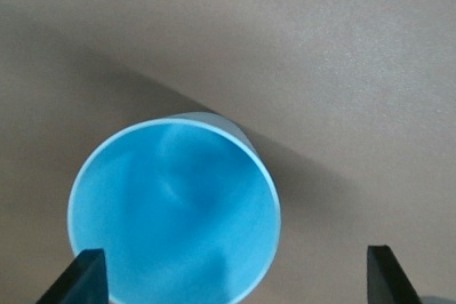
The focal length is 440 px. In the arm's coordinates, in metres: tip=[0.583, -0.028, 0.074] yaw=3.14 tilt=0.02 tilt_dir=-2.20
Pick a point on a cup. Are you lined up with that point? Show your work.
Cup: pixel (175, 196)
Spot straight below the gripper: (243, 206)
Gap right in the image ≈ -0.037 m
Gap up in the image ≈ -0.001 m
Image right, in the arm's axes = (cos(yaw), sin(yaw)) = (cos(3.14), sin(3.14)) = (-1.000, 0.002)
Image up, in the arm's axes = (-sin(yaw), cos(yaw)) = (-0.002, -1.000)
Move = gap right × image right + gap up × image up = -0.037 × (-1.000, 0.002) + (-0.001) × (-0.002, -1.000) = (0.037, 0.001) m
New position = tip + move = (0.583, -0.028) + (0.037, 0.001) = (0.620, -0.027) m
Length of the move = √(0.037² + 0.001²) = 0.037 m
Lined up (within 0.02 m)? 0.037 ≥ 0.02, so no
